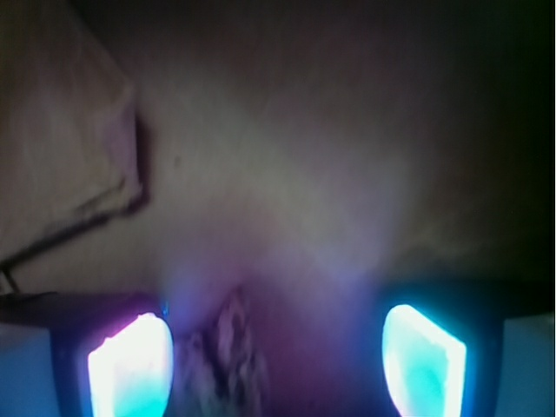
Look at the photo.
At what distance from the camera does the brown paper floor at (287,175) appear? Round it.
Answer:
6 cm.
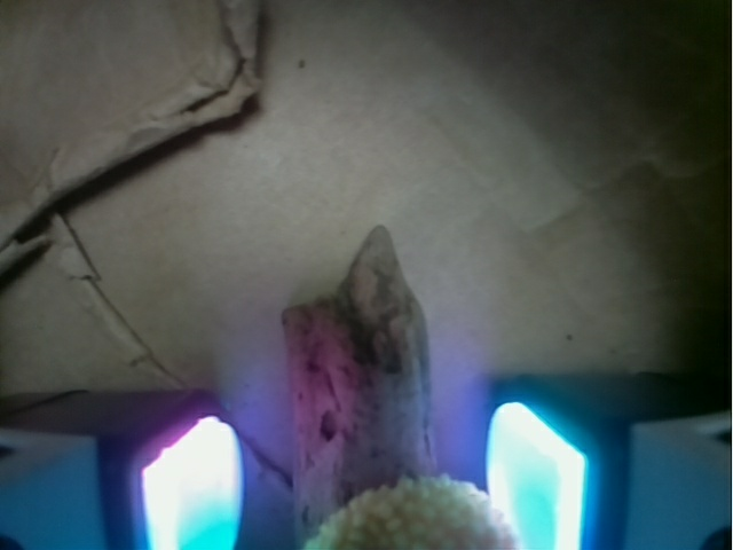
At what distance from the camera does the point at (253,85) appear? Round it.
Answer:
6 cm.
